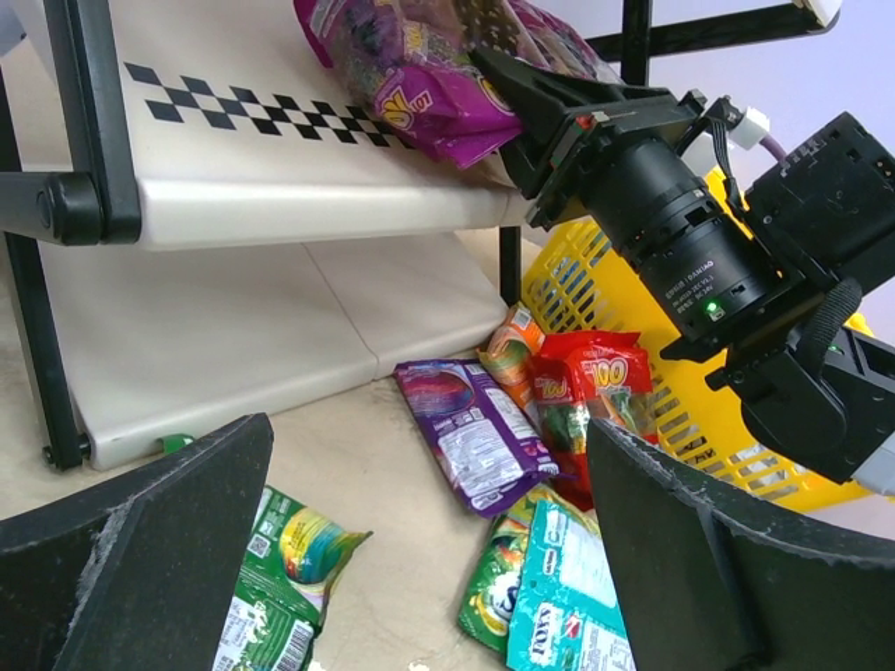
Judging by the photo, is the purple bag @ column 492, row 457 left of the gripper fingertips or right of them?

right

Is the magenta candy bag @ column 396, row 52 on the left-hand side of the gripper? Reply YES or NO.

YES

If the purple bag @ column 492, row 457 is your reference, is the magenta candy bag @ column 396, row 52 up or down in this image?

up

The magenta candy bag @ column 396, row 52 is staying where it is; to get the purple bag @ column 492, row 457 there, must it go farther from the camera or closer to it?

closer

